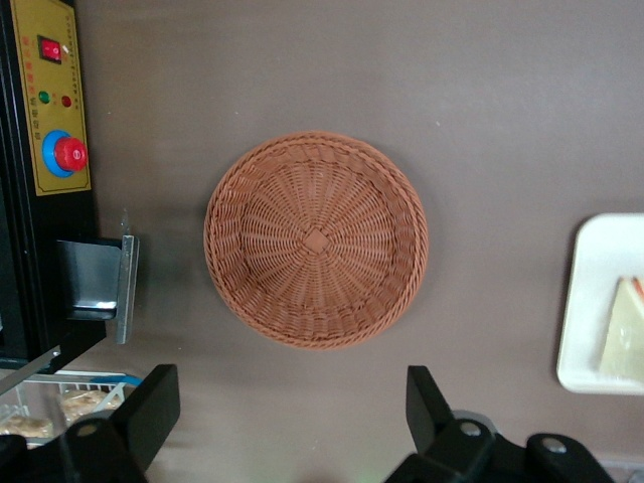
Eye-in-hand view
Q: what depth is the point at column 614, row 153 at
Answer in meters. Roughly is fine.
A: 0.49
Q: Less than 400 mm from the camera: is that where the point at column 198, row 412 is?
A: No.
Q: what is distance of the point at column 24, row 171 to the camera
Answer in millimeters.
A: 434
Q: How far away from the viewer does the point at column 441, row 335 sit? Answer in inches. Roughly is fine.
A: 23
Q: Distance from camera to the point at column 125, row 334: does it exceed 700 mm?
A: No.
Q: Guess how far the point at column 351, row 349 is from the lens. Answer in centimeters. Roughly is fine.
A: 60
